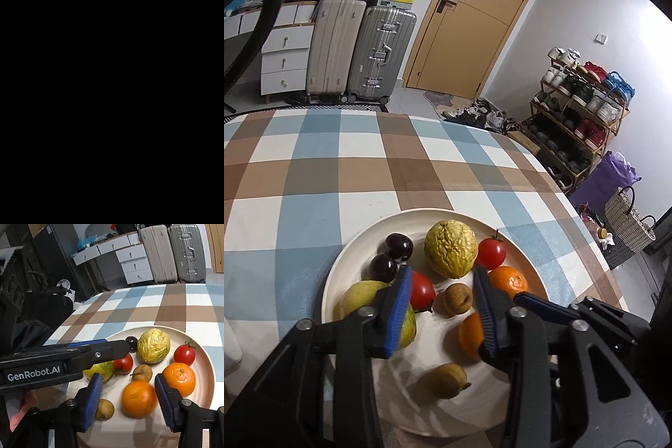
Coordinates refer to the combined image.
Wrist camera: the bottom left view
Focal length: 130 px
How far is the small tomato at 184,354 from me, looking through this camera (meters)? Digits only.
0.144
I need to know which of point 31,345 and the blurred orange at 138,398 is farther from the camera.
point 31,345
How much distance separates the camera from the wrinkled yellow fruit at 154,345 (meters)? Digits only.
0.160
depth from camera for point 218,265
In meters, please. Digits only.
1.327
